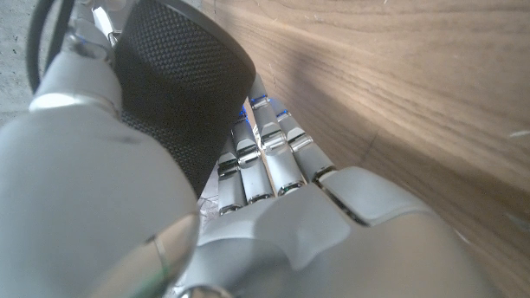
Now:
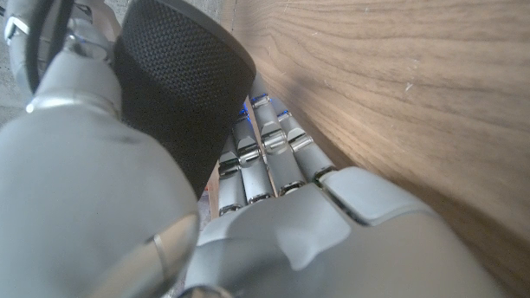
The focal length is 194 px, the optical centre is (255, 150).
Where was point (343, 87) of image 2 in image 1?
[331, 17]
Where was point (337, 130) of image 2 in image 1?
[330, 60]
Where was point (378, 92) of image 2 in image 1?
[362, 13]
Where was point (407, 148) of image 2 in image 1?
[388, 56]
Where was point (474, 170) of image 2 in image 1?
[437, 56]
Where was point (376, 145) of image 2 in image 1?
[363, 62]
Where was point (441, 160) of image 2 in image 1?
[414, 57]
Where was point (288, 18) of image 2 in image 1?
out of view
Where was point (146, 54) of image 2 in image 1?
moved
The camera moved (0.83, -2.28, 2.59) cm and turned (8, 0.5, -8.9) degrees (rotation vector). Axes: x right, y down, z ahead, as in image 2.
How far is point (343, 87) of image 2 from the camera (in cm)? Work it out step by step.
Same point in image 1: (331, 17)
Lens distortion: small, but non-square pixels can throw off triangulation
Depth: about 15.0 cm
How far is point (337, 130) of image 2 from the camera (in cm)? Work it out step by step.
Same point in image 1: (330, 60)
Lens distortion: small, but non-square pixels can throw off triangulation
Depth: about 15.2 cm
